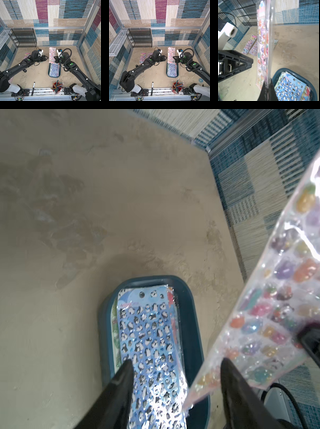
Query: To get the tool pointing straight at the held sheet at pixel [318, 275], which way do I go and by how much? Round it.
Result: right: 8 cm, then up: 3 cm
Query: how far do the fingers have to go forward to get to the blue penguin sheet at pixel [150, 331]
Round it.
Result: 15 cm
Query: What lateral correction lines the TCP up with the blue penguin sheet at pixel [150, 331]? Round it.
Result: left: 5 cm
